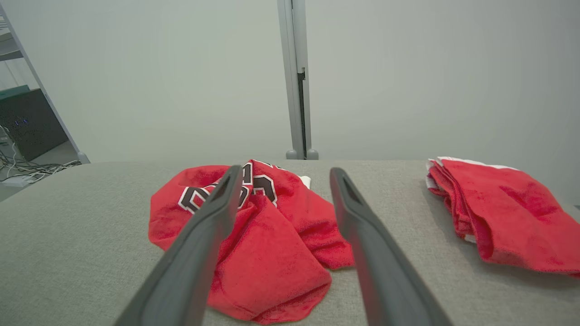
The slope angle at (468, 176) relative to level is 7°.
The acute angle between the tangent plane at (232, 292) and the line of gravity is 61°.
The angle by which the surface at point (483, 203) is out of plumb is 65°.
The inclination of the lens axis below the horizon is 30°.
